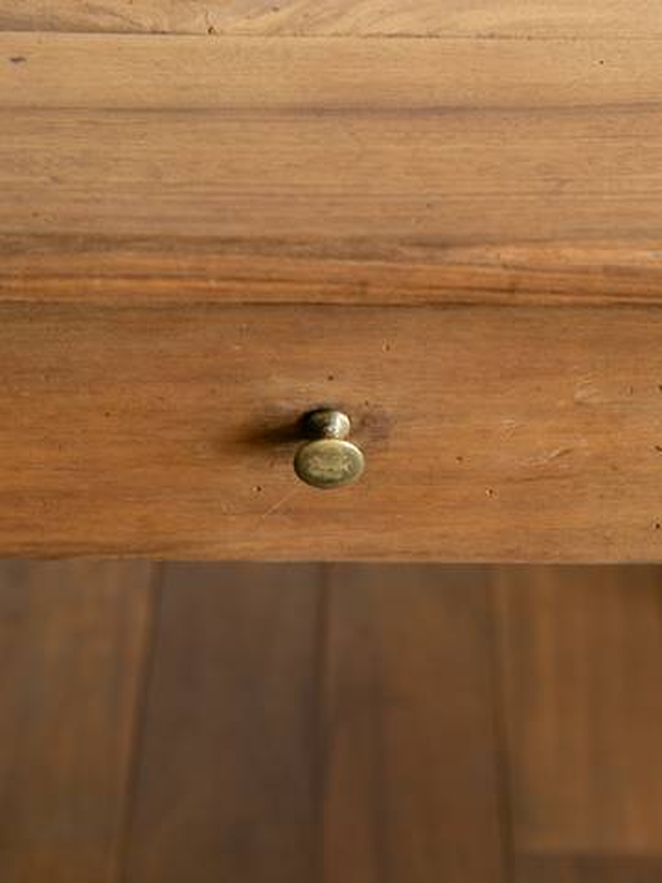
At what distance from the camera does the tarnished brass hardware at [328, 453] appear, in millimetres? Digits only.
416
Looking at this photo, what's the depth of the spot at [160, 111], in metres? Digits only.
0.434
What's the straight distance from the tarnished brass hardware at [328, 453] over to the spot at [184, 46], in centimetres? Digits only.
15.3
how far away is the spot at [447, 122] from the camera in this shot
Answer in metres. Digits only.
0.431
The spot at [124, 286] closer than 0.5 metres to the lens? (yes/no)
yes
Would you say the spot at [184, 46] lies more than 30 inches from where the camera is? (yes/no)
no
